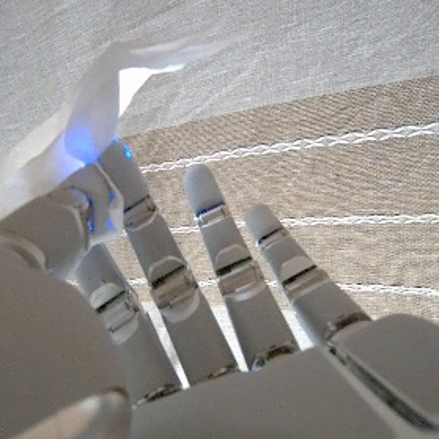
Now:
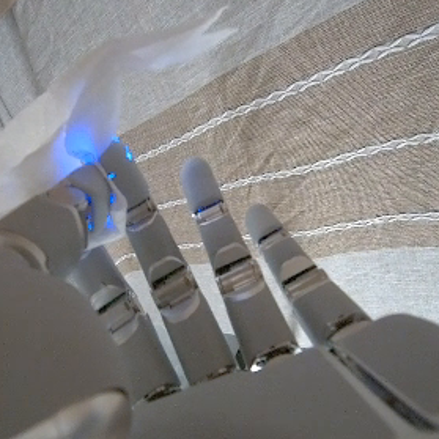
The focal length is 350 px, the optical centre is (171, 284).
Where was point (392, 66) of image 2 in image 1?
[251, 164]
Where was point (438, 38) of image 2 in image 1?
[279, 152]
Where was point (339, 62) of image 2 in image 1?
[215, 151]
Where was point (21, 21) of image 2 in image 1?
out of view
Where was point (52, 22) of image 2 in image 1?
out of view
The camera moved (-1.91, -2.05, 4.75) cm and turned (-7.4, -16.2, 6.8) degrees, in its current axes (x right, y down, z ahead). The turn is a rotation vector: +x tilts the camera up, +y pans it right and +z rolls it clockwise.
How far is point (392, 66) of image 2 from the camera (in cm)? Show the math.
In image 1: (251, 164)
Lens distortion: small, but non-square pixels can throw off triangulation
Estimated depth ≈ 40.3 cm
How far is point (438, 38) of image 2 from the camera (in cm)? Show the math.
In image 1: (279, 152)
Lens distortion: small, but non-square pixels can throw off triangulation
Estimated depth ≈ 36.8 cm
